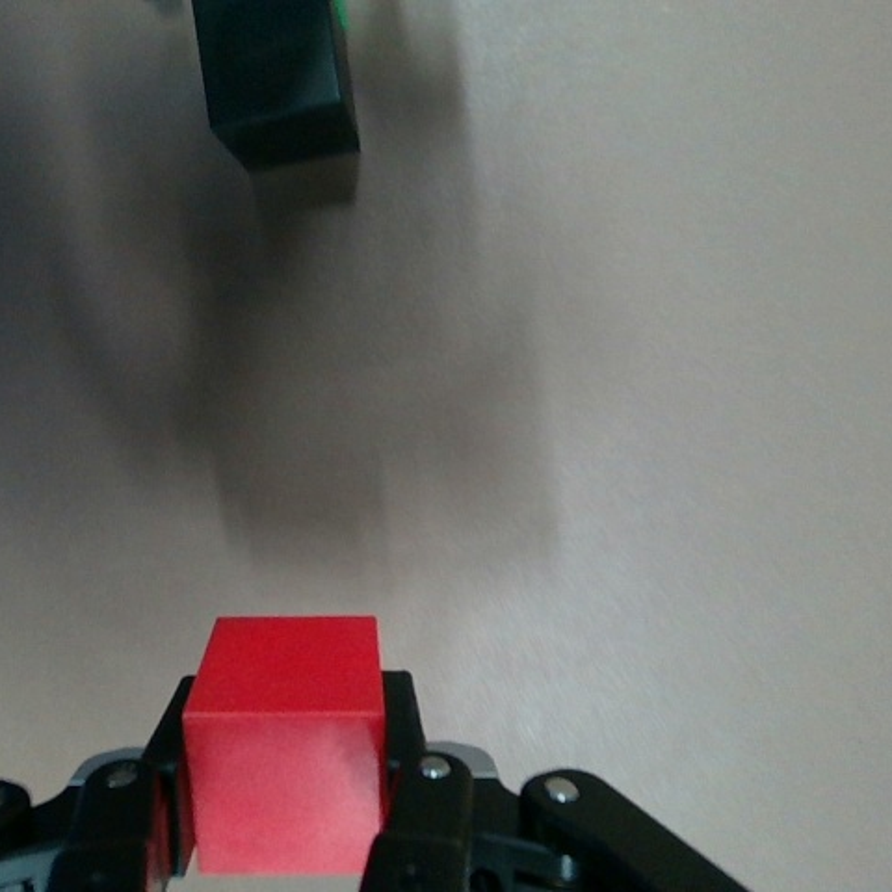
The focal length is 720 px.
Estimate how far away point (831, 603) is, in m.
0.201
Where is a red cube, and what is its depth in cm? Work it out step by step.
Location: (287, 760)
Edge pixels: (184, 746), (383, 746)
Apparent size = 383 - 184 = 199 px
Real size ≈ 3.5 cm
Depth = focal length * real size / apparent size = 720 * 3.5 / 199 = 12.7 cm
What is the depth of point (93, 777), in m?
0.116
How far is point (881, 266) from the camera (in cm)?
19.2
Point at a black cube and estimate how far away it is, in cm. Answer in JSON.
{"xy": [279, 82], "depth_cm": 17.6}
